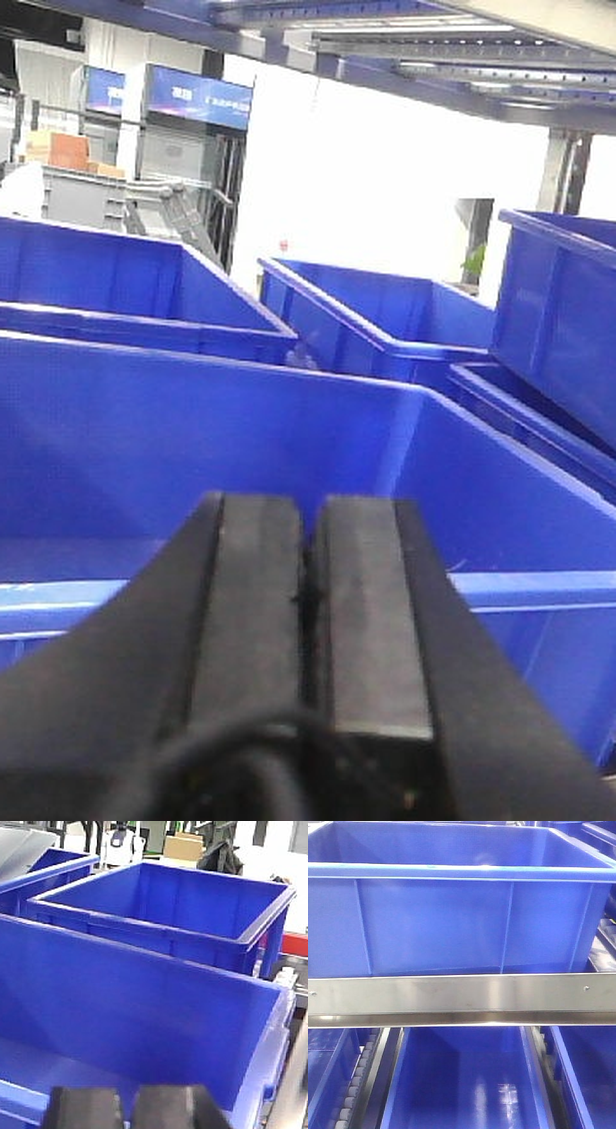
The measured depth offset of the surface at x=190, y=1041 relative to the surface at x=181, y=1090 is fifty-eight centimetres.
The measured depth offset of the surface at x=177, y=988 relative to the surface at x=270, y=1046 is fifteen centimetres.
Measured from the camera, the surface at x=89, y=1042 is seventy-three centimetres away.
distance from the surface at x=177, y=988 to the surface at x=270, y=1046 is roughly eighteen centimetres
